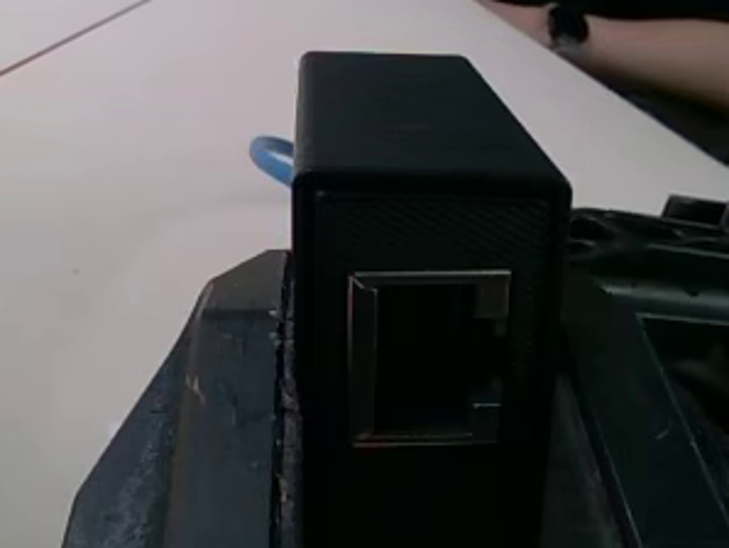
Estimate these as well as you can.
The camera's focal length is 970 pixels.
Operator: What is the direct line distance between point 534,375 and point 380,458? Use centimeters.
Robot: 1.4 cm
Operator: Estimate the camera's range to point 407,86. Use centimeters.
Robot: 9.4 cm
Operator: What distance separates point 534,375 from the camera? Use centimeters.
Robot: 7.6 cm
